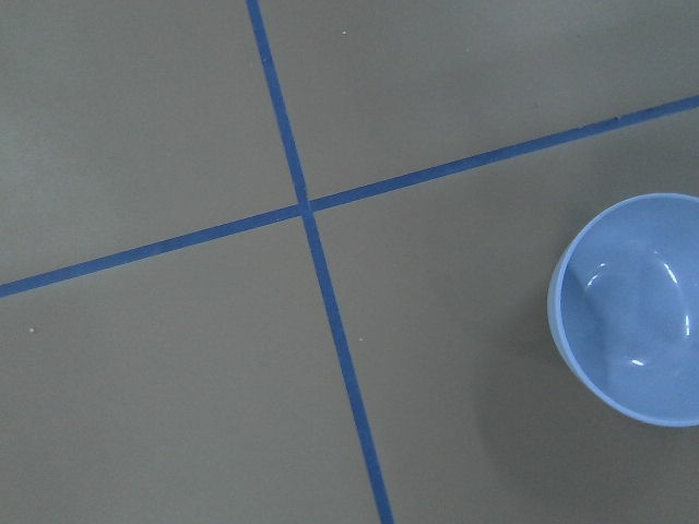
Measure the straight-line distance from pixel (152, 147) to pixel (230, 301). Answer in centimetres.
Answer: Pixel (152, 147) and pixel (230, 301) sit about 14.1 cm from each other.
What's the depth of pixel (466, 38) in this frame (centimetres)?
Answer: Pixel (466, 38) appears at a camera distance of 41.5 cm.
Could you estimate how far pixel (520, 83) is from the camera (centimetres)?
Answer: Along the camera's viewing axis, pixel (520, 83) is 41.1 cm out.
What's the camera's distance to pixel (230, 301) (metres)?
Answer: The camera is separated from pixel (230, 301) by 0.395 m.
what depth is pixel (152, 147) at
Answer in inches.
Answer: From the lens, pixel (152, 147) is about 16.1 in away.
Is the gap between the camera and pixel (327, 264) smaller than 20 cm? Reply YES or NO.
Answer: NO.
